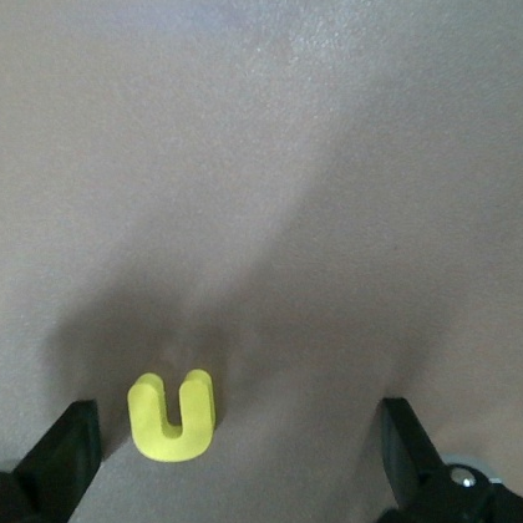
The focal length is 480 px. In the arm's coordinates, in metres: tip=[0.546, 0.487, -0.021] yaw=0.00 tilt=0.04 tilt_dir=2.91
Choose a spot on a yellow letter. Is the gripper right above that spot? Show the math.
Yellow letter: pixel (171, 443)
Where the gripper would land: (241, 406)
Error right in the picture ≈ -0.018 m
Error up in the picture ≈ 0.002 m
Picture right, in the arm's axes = (cos(yaw), sin(yaw)) = (cos(0.00), sin(0.00)) = (1.000, 0.000)
Picture up, in the arm's axes = (-sin(yaw), cos(yaw)) = (0.000, 1.000)
Move = error right × picture right + error up × picture up = -0.018 × (1.000, 0.000) + 0.002 × (0.000, 1.000) = (-0.018, 0.002) m
Goal = tip + move = (0.546, 0.487) + (-0.018, 0.002) = (0.528, 0.489) m
Distance to move = √((-0.018)² + 0.002²) = 0.018 m
Lined up (within 0.02 m)? 0.018 < 0.02, so yes
